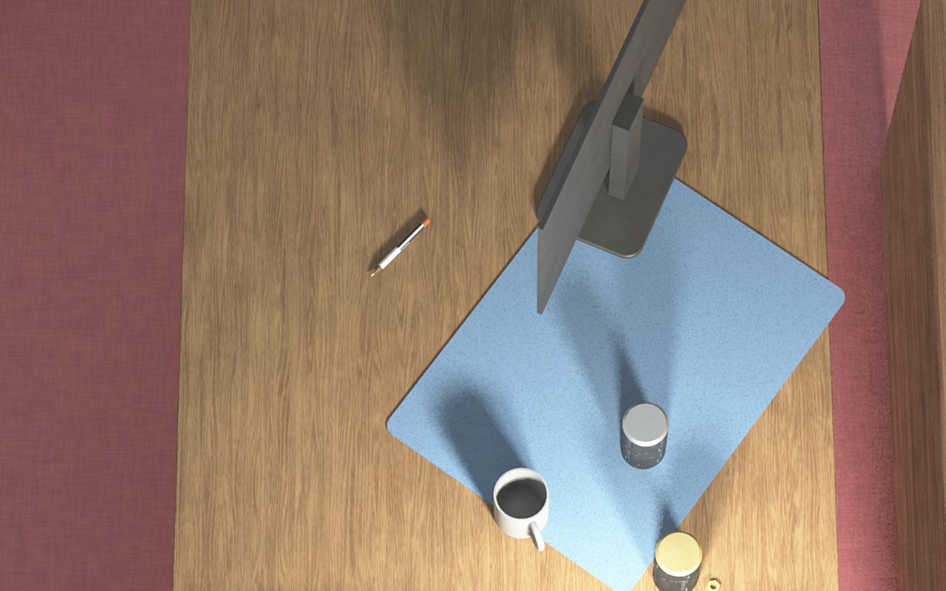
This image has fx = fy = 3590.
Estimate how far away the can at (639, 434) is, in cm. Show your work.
Real size ≈ 6.5 cm
Edges: (621, 433), (667, 437)
Size in pixels = √((667 − 621)² + (437 − 433)²) = 46 px
Depth = focal length × real size / size in pixels = 3590 × 6.5 / 46 = 507.3 cm
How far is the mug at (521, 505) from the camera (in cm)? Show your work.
Real size ≈ 10.0 cm
Edges: (521, 468), (521, 538)
Size in pixels = 538 − 468 = 70 px
Depth = focal length × real size / size in pixels = 3590 × 10.0 / 70 = 512.9 cm
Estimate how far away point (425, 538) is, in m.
5.190
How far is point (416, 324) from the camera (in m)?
5.302
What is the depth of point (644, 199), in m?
5.352
